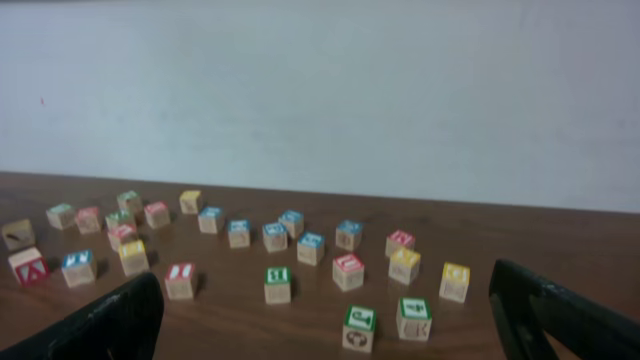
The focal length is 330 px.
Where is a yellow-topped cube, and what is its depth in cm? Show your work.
Pixel: (456, 273)
Edge pixels: (451, 299), (458, 265)
Apparent span = sqrt((458 - 451)^2 + (299 - 265)^2) = 35 px
Physical span ≈ 4.2 cm
Depth = focal length * physical span / apparent span = 330 * 4.2 / 35 = 39.6 cm
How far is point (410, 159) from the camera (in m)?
0.617
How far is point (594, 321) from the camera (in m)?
0.060
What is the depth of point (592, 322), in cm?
6.0
